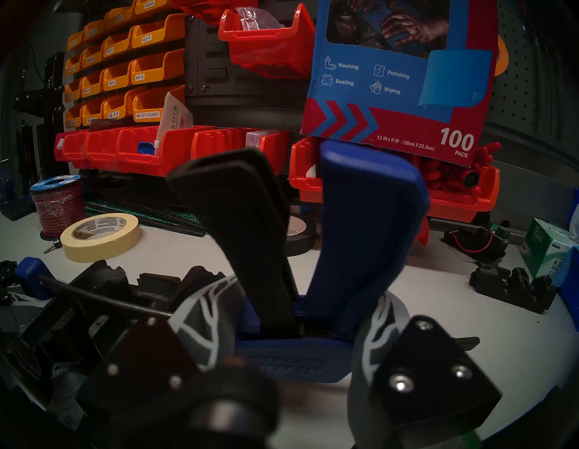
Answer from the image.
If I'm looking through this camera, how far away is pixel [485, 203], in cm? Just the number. 21.5
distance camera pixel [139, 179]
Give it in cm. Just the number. 55.2
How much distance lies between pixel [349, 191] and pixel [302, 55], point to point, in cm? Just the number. 32.4
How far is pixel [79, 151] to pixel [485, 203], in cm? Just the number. 66.5
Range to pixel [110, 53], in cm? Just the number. 36.7
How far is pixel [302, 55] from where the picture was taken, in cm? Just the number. 28.9
